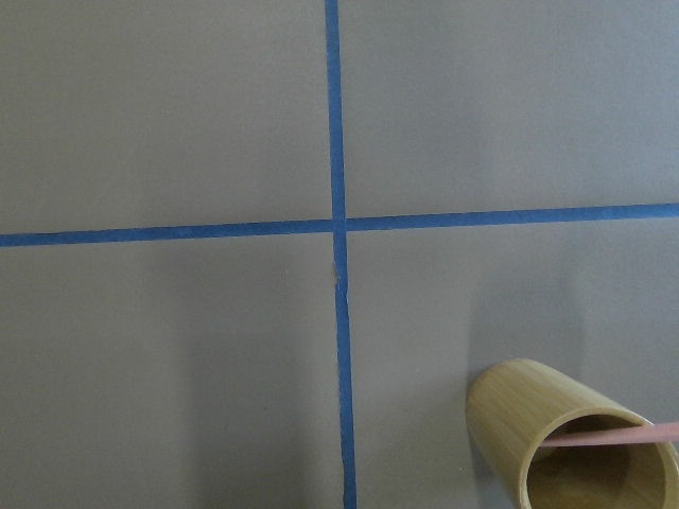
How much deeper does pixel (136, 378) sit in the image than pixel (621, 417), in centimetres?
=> Estimated 13.8 centimeters.
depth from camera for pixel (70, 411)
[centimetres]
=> It's roughly 38.5 centimeters from the lens.
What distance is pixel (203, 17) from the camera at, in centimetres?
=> About 38.5 centimeters.
